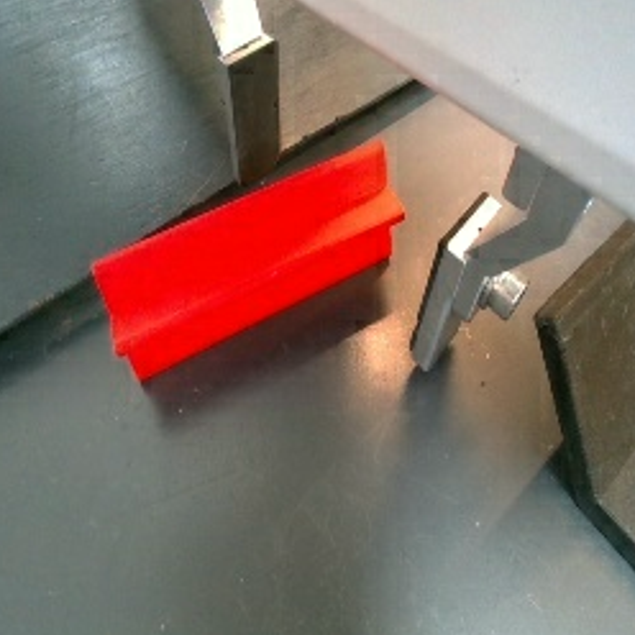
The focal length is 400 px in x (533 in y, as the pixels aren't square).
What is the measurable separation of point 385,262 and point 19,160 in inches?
5.43

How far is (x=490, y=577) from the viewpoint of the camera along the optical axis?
10.2cm

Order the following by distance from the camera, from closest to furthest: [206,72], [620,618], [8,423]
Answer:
1. [620,618]
2. [8,423]
3. [206,72]

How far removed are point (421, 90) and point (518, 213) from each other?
0.15m

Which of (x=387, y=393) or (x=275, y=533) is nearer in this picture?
(x=275, y=533)

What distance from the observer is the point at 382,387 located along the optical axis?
0.430ft

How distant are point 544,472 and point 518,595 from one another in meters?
0.03

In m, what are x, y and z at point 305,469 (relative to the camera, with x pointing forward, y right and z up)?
(0.118, -0.003, -0.034)

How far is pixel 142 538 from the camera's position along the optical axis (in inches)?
4.32

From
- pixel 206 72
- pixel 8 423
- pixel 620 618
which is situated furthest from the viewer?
pixel 206 72

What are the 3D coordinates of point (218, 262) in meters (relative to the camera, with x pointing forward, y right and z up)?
(0.131, -0.032, 0.013)

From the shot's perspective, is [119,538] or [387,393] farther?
[387,393]

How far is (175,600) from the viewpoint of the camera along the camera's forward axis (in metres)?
0.10

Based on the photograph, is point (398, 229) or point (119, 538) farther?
point (398, 229)

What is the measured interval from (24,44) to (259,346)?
0.12 meters

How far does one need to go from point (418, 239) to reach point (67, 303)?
0.458 ft

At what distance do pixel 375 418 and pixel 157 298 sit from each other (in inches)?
2.93

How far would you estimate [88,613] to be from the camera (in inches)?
3.97

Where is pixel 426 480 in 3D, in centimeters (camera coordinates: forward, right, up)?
(11.5, 3.1, -3.5)

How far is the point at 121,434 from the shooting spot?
0.13m

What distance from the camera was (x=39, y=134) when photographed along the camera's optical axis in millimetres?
143

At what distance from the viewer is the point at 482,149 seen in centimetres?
19.4

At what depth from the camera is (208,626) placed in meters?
0.10
